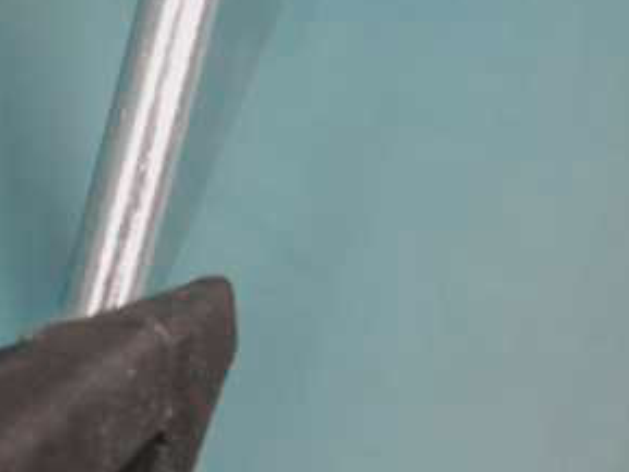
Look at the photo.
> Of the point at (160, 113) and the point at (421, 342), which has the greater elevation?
The point at (160, 113).
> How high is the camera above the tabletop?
21.1 cm.
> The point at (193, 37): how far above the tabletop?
3.1 cm.
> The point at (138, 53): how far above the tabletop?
2.9 cm.
